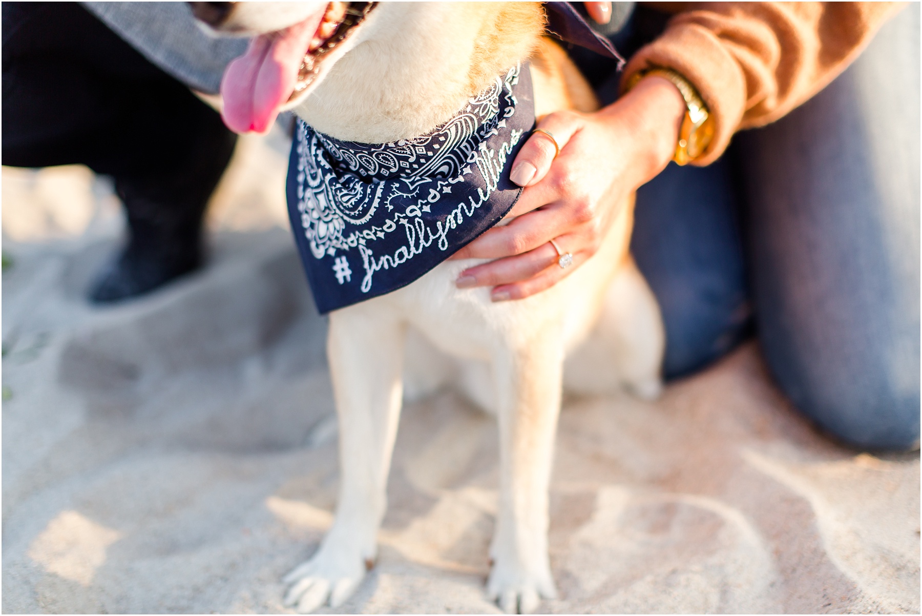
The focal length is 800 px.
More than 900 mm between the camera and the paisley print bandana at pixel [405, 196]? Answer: no
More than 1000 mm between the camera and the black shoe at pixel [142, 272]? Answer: no
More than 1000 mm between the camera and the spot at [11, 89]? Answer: no
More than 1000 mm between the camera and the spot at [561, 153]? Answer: no
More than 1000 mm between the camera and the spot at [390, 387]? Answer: no
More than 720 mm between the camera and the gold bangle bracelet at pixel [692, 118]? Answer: no
